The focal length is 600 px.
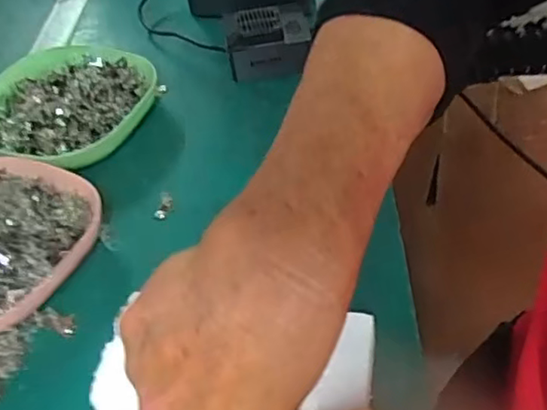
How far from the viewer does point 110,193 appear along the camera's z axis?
0.458 metres

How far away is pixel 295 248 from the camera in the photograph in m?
0.211

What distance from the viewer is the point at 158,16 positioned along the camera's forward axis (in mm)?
638

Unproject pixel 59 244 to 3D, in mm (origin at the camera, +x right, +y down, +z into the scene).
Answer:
(-137, 25, 408)

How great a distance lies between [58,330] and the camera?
39.5cm

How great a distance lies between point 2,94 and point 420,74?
41.9cm

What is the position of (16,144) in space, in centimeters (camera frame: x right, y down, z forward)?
(-19.9, -4.9, 49.2)

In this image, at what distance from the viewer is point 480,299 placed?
37.95 inches

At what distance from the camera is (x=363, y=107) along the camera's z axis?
0.783 ft

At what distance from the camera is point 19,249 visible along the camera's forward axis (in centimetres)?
40.3

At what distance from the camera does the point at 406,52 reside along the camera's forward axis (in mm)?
250

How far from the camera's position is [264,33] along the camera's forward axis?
537mm

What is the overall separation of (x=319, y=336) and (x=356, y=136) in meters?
0.077

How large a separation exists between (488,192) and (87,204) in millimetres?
601

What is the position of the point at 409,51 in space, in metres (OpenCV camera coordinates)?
(0.059, -0.066, 0.251)

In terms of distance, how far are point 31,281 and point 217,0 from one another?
1.245ft

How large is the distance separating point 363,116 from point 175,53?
39.5cm

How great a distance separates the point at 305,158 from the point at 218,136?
0.294 metres
